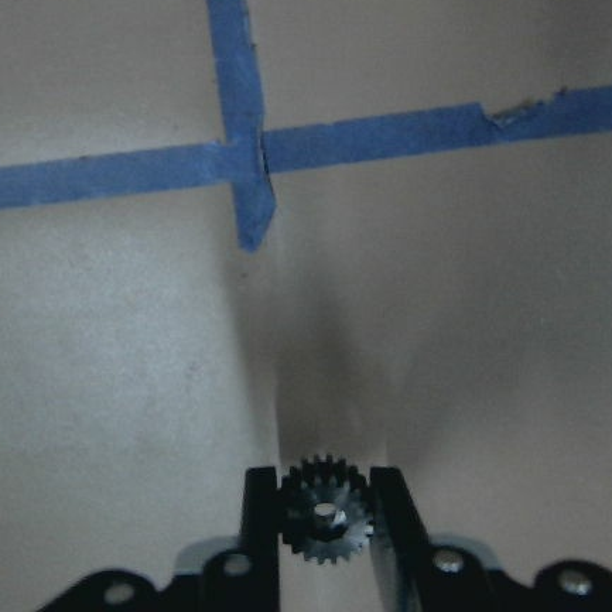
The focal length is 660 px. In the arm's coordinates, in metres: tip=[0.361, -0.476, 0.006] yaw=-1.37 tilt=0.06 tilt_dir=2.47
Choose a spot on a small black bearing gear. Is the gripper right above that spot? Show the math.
Small black bearing gear: at (325, 512)
Going straight down, the gripper lands at: (322, 509)
Gap right in the image: about 0.001 m
Gap up in the image: about 0.008 m
Image right, in the arm's axes = (cos(yaw), sin(yaw)) = (cos(-1.37), sin(-1.37)) = (0.199, -0.980)
Image up, in the arm's axes = (-sin(yaw), cos(yaw)) = (0.980, 0.199)
Move = gap right * image right + gap up * image up = 0.001 * (0.199, -0.980) + 0.008 * (0.980, 0.199) = (0.008, 0.001) m
Target = tip + move = (0.361, -0.476) + (0.008, 0.001) = (0.369, -0.475) m
Distance to move = sqrt(0.008^2 + 0.001^2) = 0.008 m
Lined up (within 0.02 m)? 0.008 < 0.02, so yes
